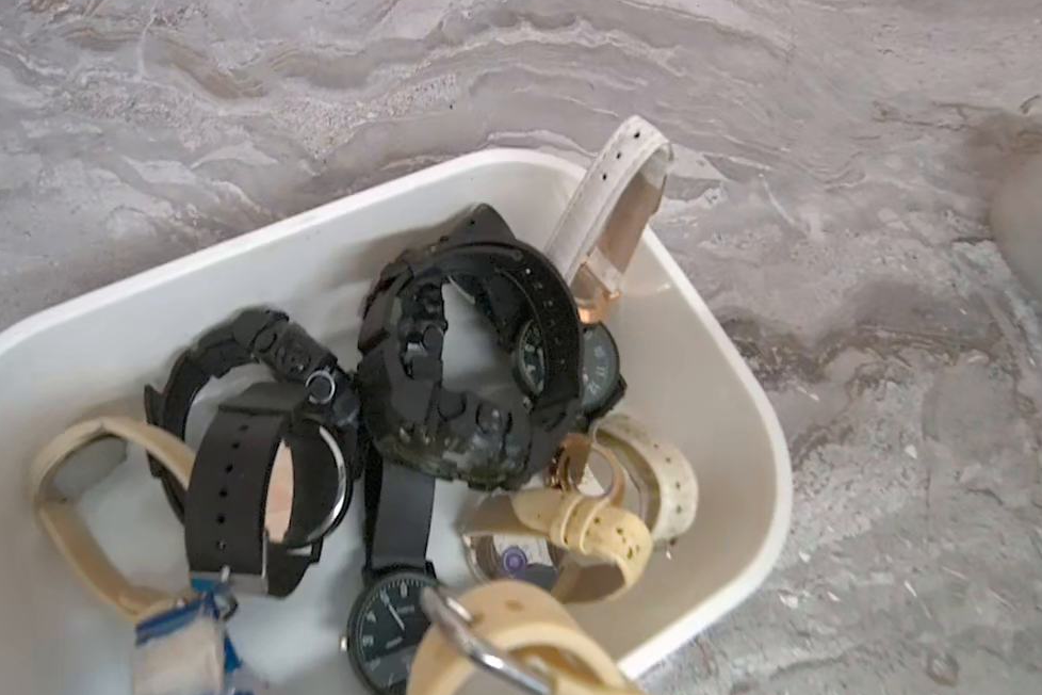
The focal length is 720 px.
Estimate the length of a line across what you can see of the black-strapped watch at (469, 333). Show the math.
Real span ≈ 8.8 cm
Edge pixels: (469, 213), (469, 484)
Apparent span = 484 − 213 = 271 px
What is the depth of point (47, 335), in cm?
20.7
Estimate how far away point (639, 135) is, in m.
0.22
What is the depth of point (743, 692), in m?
0.26
